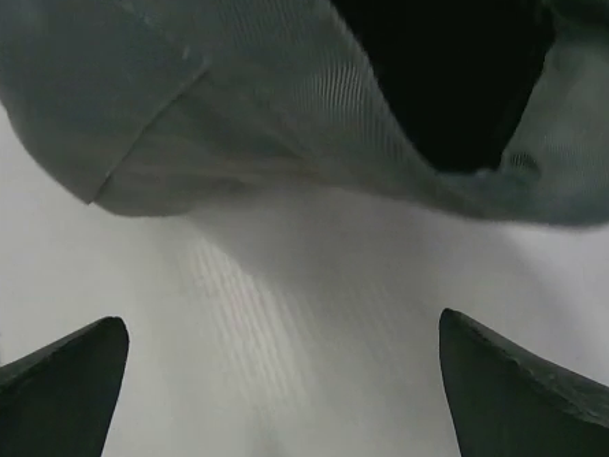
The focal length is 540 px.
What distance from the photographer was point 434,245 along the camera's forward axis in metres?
0.255

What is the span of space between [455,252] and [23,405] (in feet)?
0.654

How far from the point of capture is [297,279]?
271mm

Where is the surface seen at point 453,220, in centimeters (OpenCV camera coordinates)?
(7.0, -0.3, 25.6)

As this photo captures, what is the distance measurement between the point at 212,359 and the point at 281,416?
0.046 meters

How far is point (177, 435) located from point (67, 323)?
96mm

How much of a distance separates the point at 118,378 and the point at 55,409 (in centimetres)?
3.7

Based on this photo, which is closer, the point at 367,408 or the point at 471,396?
the point at 471,396

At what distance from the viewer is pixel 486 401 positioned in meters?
0.111

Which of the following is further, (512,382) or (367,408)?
(367,408)

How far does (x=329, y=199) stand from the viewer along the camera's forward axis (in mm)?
277

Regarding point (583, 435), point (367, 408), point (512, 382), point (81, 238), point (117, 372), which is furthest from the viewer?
point (81, 238)

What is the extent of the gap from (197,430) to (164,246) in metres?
0.100

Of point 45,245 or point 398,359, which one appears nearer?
point 398,359

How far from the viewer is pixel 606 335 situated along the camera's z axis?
0.731 feet

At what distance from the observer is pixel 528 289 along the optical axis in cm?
23.7

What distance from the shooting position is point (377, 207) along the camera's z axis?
268mm

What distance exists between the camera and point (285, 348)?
263 millimetres

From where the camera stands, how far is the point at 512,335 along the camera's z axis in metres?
0.234

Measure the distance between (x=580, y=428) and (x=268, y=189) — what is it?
229 mm

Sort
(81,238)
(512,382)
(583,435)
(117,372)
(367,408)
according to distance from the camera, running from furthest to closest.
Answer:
(81,238) → (367,408) → (117,372) → (512,382) → (583,435)

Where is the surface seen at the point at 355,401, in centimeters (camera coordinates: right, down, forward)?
(2.3, 8.0, 24.6)

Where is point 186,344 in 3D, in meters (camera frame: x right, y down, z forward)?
(-0.062, 0.060, 0.279)
